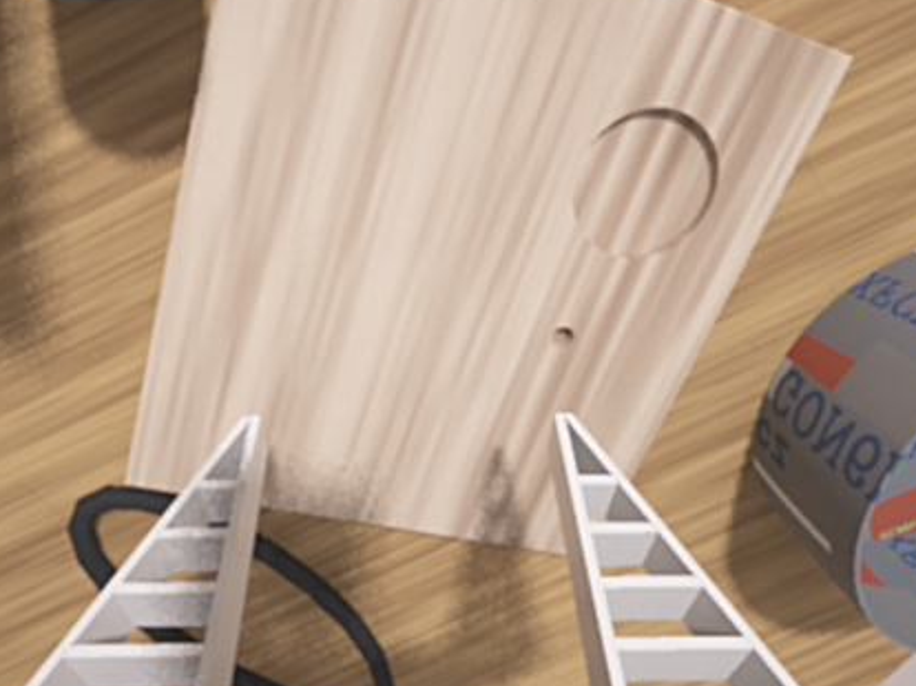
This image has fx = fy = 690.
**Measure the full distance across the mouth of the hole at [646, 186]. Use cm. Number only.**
3.6

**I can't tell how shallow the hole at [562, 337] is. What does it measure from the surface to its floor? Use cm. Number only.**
0.4

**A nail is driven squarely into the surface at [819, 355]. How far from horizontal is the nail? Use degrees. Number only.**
4

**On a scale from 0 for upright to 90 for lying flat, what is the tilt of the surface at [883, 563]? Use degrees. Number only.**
4

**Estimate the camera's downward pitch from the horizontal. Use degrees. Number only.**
61

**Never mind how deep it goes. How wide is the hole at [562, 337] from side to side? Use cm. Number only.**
0.6

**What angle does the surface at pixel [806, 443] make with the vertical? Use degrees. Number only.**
2

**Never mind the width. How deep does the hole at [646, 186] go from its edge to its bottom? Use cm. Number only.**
0.3

